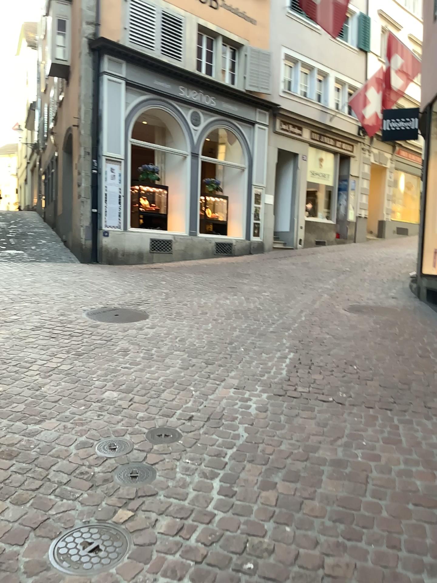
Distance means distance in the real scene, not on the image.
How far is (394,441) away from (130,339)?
2572 millimetres

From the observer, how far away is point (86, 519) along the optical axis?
1990 millimetres

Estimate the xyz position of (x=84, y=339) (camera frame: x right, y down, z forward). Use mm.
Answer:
(-1199, 487, 4352)

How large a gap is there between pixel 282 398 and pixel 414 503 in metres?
1.25

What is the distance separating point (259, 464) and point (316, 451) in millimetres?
337

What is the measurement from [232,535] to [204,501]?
9.9 inches

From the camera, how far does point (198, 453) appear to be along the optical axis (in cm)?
253

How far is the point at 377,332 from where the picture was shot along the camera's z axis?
4.96 metres

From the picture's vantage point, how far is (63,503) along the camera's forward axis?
2082 millimetres

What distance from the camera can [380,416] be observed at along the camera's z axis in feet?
9.69

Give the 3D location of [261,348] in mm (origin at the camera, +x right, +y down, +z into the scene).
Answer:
(406, 582, 4457)

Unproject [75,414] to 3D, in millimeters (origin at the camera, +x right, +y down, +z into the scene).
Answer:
(-851, 772, 2893)

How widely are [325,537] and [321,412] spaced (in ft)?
3.90

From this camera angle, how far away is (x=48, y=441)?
2.56m

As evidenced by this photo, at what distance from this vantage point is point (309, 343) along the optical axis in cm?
459

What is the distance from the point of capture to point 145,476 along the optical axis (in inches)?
90.8

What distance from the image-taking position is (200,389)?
342 centimetres
